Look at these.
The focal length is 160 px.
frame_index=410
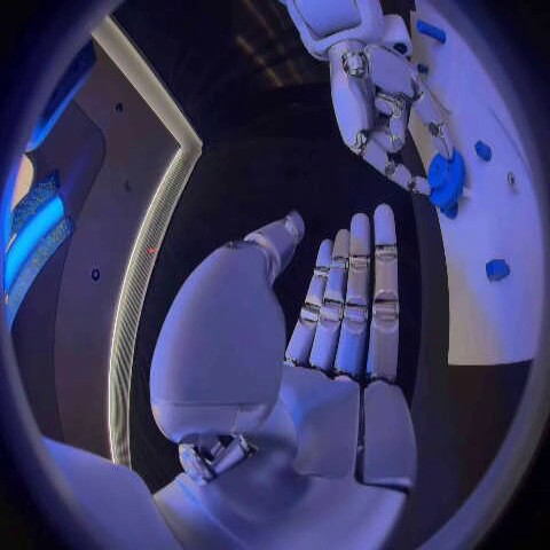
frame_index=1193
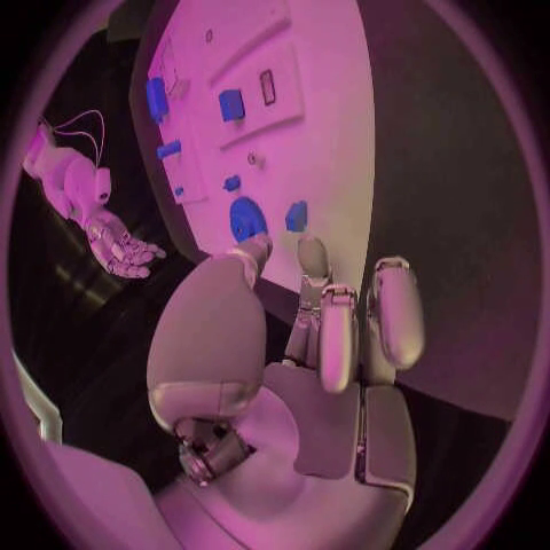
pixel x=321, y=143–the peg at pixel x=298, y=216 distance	5.3 centimetres
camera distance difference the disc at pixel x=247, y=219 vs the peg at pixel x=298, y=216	4.8 centimetres
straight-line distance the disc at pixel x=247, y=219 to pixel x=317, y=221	8.4 centimetres
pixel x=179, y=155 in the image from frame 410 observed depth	107.4 centimetres
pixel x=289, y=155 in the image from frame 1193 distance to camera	12.2 centimetres
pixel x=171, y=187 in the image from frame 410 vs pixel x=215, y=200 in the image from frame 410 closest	Pixel x=215, y=200 in the image from frame 410
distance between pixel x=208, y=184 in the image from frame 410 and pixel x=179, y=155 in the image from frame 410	52.4 centimetres
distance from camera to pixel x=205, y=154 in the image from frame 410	119.2 centimetres
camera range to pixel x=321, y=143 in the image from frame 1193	10.1 centimetres
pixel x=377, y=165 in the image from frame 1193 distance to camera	8.7 centimetres
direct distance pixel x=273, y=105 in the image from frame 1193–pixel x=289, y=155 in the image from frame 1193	3.9 centimetres
